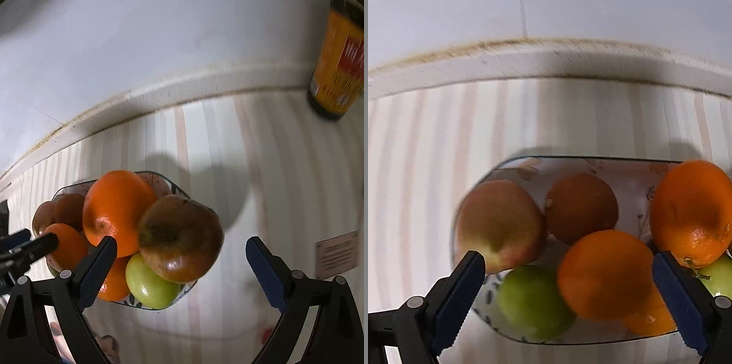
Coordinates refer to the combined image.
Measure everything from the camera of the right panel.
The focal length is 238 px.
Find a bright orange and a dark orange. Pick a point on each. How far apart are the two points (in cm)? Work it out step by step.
Bright orange: at (606, 275), depth ~ 12.2 cm
Dark orange: at (581, 207), depth ~ 15.6 cm
Offset in the image plane ~ 3.7 cm
Depth offset = 15.6 - 12.2 = 3.4 cm
Distance = sqrt(offset in the image plane**2 + depth offset**2) = sqrt(3.7**2 + 3.4**2) = 5.0 cm
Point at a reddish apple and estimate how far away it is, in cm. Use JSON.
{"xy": [500, 222], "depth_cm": 14.1}
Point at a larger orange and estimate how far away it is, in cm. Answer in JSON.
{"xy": [694, 211], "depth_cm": 14.2}
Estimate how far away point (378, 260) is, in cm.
19.1
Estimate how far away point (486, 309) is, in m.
0.170
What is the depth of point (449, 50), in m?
0.185
